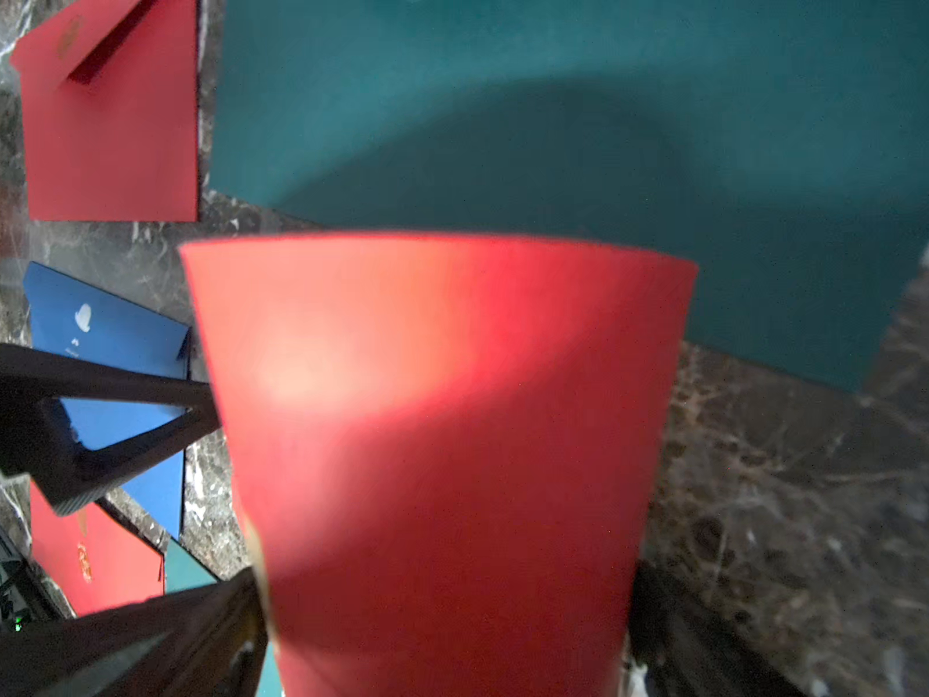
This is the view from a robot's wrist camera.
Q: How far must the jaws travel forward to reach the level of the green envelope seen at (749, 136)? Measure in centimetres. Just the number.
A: 2.6
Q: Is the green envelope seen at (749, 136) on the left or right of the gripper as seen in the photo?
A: right
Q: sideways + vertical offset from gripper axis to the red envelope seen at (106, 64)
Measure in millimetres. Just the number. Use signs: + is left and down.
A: +181, -125
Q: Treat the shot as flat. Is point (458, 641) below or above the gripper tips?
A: below
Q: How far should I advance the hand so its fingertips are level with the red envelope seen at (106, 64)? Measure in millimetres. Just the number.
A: 183
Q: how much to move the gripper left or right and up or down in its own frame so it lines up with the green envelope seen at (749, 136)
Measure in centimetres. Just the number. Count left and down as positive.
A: -5.9, -9.0
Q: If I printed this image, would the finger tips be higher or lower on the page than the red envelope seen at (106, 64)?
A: lower
